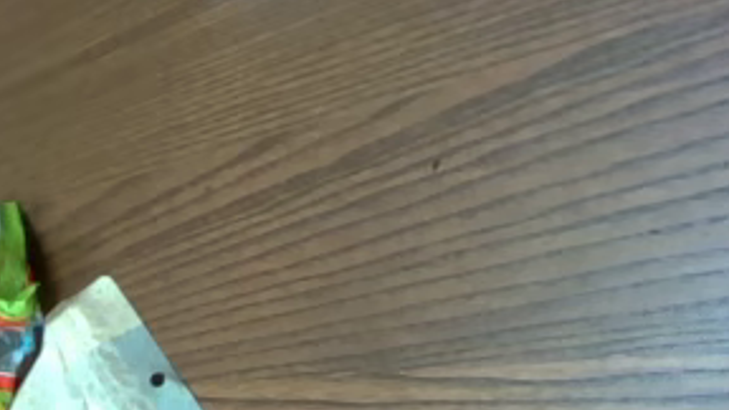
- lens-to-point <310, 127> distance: 40.1 centimeters
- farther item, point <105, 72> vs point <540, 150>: point <105, 72>
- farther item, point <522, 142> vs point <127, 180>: point <127, 180>
